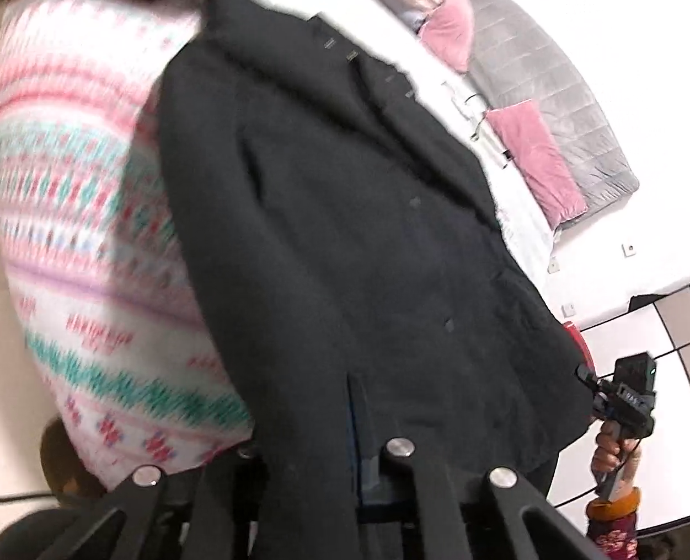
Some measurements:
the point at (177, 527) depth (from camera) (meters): 0.058
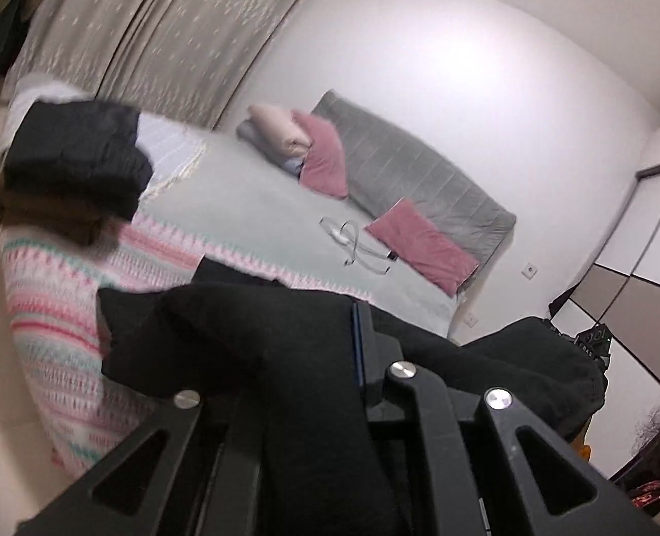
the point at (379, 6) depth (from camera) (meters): 2.006
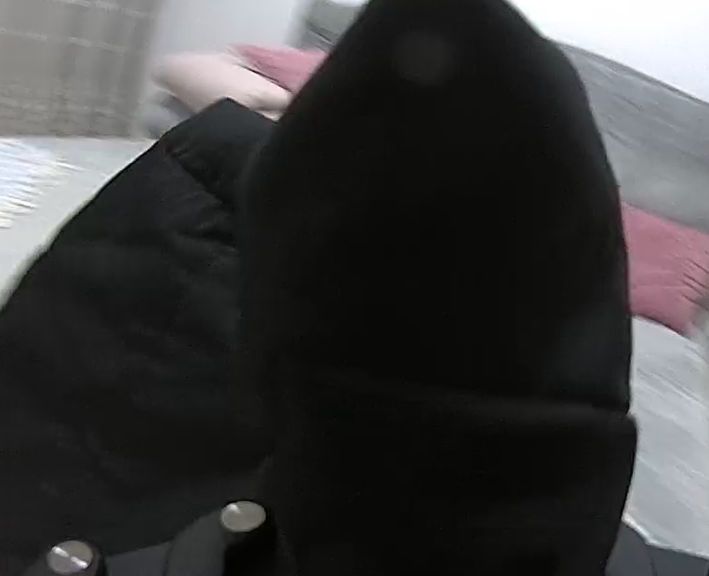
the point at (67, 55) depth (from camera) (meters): 2.169
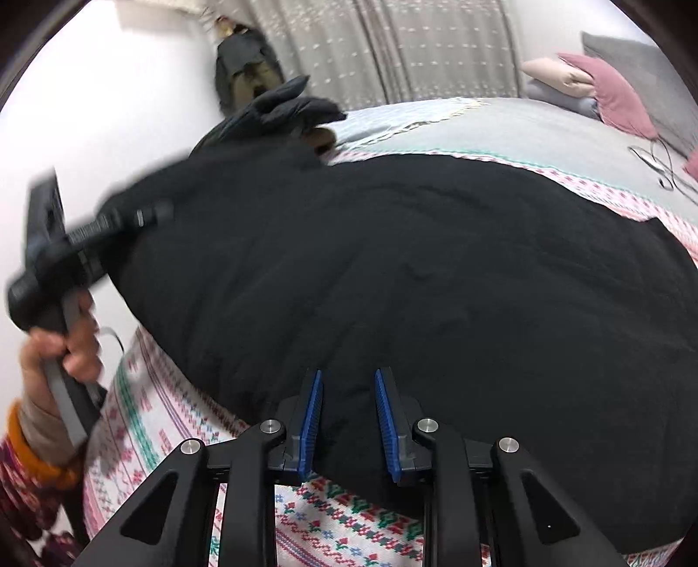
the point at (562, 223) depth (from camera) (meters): 0.183
